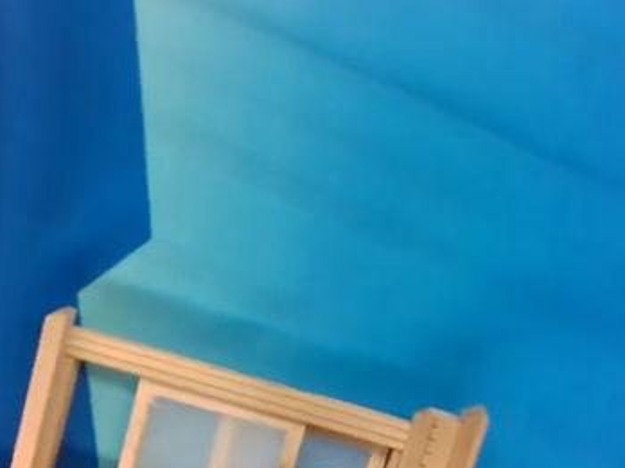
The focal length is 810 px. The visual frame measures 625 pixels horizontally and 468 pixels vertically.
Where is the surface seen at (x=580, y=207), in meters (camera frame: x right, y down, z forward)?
(0.087, -0.009, 0.267)

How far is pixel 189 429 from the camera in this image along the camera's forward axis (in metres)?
0.266

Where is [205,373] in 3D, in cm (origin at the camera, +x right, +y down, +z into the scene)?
(-3.4, 4.5, 25.7)

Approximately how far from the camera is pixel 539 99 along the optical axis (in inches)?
10.38

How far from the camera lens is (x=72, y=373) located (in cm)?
26.8

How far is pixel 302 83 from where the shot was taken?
26.5 cm

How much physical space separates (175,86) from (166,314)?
7.6cm

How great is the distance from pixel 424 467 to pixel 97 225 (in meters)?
0.133

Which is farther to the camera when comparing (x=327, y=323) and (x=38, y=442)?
(x=327, y=323)

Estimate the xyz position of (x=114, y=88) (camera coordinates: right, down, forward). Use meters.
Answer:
(-0.065, -0.047, 0.266)

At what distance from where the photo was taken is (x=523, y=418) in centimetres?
27.6

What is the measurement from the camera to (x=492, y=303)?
0.891 ft

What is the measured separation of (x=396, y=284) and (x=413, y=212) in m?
0.025

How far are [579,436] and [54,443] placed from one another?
17.7 centimetres

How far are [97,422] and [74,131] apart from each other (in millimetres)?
100

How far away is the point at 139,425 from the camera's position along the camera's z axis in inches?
10.43

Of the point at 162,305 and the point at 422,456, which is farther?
the point at 162,305

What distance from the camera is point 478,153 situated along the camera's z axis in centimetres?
26.6

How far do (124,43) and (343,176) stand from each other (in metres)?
0.083

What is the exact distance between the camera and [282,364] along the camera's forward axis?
0.904 ft
